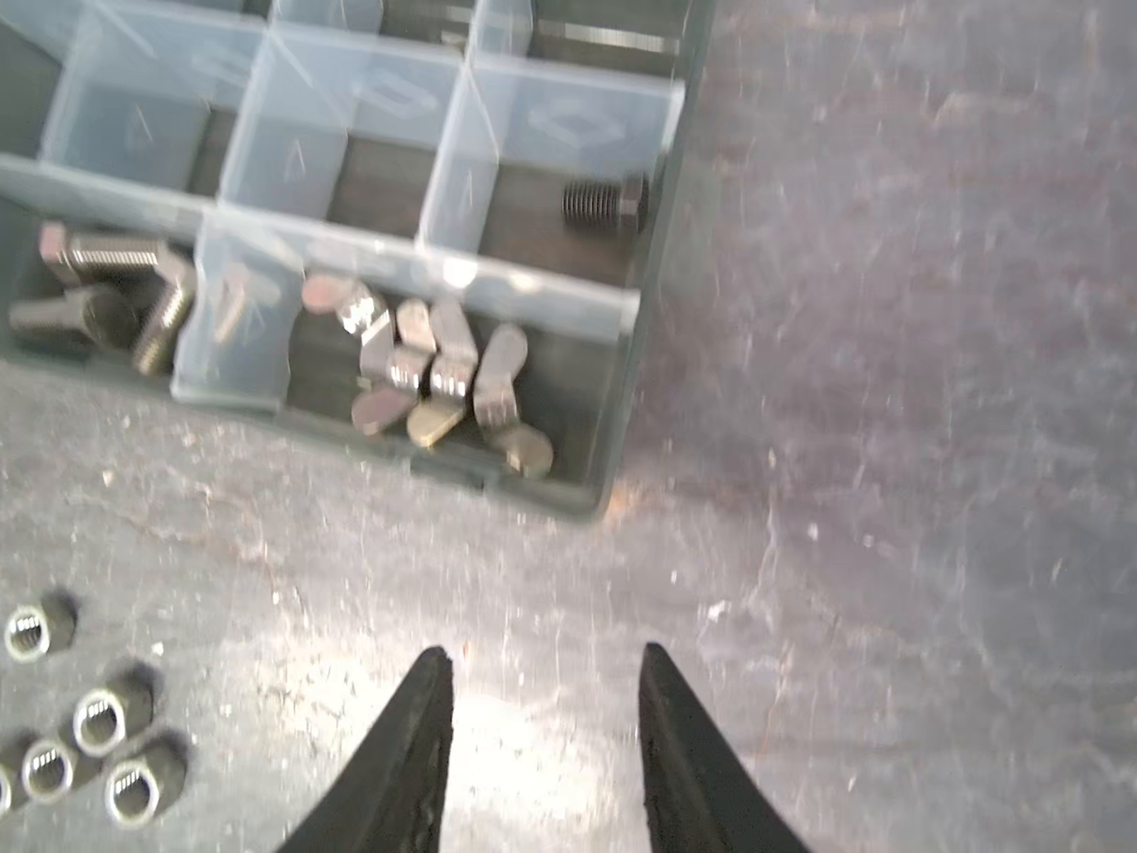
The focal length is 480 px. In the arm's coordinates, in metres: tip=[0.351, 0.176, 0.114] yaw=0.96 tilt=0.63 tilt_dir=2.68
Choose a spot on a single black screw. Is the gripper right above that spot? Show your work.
Single black screw: pixel (605, 203)
Spot straight below the gripper: (566, 582)
Offset right in the image ≈ 0.019 m
Offset up in the image ≈ 0.145 m
Image right, in the arm's axes = (cos(yaw), sin(yaw)) = (cos(0.96), sin(0.96)) = (0.574, 0.819)
Image up, in the arm's axes = (-sin(yaw), cos(yaw)) = (-0.819, 0.574)
Move = offset right · image right + offset up · image up = 0.019 · (0.574, 0.819) + 0.145 · (-0.819, 0.574) = (-0.108, 0.099) m
Goal = tip + move = (0.351, 0.176) + (-0.108, 0.099) = (0.243, 0.275) m
Length of the move = √((-0.108)² + 0.099²) = 0.147 m
Lined up (within 0.02 m)? 0.147 ≥ 0.02, so no
